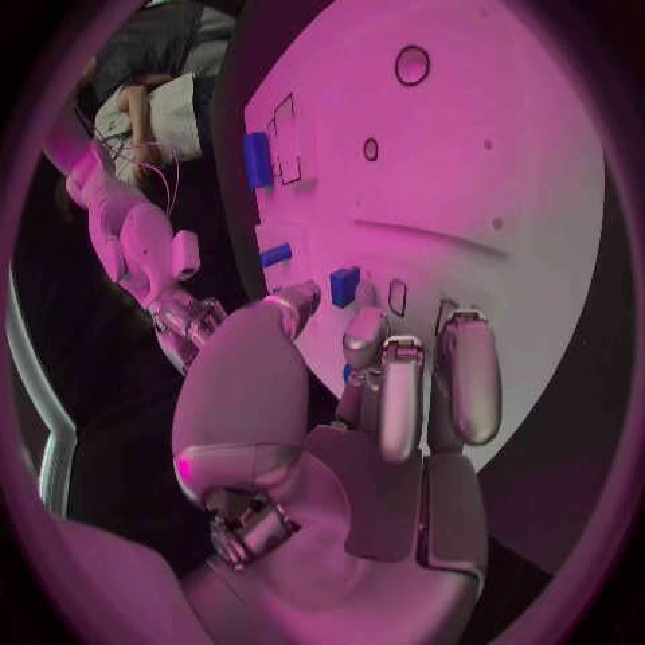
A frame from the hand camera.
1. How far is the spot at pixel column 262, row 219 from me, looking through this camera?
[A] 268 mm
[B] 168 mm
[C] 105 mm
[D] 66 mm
A
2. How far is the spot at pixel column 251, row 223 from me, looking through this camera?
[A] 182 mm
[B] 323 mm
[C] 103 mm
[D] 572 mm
B
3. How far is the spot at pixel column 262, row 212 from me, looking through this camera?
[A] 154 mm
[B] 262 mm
B
